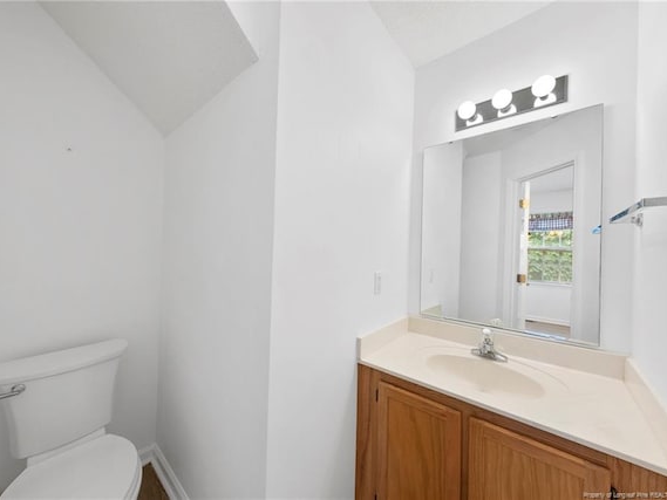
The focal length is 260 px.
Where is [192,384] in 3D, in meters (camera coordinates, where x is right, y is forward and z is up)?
(-0.72, 1.37, -0.69)

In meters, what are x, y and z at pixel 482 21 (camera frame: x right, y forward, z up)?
(0.78, 1.39, 1.20)

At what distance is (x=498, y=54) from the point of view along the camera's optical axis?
1.44 metres

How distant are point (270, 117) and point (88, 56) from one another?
1.32m

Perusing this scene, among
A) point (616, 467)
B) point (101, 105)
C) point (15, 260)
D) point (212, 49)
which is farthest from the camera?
point (101, 105)

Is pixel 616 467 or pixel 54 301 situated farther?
pixel 54 301

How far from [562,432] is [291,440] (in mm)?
881

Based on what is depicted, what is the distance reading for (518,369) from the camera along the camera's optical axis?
1.22m

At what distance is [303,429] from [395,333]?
0.74 metres

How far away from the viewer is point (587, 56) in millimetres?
1204

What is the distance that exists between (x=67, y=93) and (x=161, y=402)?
1.82 metres

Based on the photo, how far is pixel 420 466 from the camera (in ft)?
3.59

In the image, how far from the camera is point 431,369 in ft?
4.40

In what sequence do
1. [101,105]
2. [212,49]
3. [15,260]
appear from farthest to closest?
[101,105]
[15,260]
[212,49]

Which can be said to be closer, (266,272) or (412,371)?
(266,272)

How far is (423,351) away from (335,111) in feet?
4.08

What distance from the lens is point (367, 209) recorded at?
1317mm

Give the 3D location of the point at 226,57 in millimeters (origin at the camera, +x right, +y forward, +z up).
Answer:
(-414, 1030, 747)

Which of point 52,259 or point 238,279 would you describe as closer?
point 238,279

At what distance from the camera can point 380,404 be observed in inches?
47.6

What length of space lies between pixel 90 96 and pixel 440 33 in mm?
1932

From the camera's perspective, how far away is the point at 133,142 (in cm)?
158

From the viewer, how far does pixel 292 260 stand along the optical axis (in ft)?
3.14
